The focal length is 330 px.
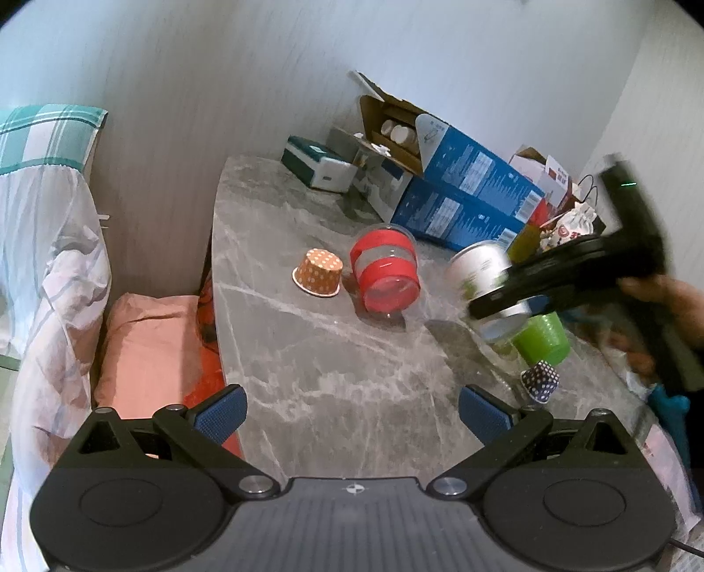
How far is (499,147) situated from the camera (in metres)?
0.782

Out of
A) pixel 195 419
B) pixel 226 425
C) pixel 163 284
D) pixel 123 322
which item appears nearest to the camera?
pixel 195 419

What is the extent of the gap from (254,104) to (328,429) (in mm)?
618

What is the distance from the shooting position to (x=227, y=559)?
0.037 m

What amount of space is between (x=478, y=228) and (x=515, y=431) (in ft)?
1.957

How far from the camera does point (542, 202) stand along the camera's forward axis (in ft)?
2.218

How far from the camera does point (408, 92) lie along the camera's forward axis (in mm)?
614

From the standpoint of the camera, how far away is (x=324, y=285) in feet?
1.012

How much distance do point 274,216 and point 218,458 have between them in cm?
38.6

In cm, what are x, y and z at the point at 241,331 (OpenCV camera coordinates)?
(-8.2, 1.4, 23.6)

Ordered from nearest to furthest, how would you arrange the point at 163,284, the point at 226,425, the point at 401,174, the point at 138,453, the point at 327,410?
1. the point at 138,453
2. the point at 226,425
3. the point at 327,410
4. the point at 401,174
5. the point at 163,284

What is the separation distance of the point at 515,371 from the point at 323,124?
0.595 metres

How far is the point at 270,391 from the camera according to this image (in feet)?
0.677

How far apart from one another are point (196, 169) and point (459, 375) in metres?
0.624

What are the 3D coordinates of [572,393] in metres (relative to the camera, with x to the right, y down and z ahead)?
(0.317, 0.115, 0.383)

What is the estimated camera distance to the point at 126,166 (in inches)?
20.09

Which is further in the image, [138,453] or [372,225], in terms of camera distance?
[372,225]

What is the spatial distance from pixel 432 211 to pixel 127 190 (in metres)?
0.625

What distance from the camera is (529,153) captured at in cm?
79.1

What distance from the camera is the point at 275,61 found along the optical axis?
0.487 metres

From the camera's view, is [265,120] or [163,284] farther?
[163,284]

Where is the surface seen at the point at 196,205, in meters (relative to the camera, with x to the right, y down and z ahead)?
(-0.339, -0.236, 0.635)

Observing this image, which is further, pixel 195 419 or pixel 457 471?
pixel 195 419
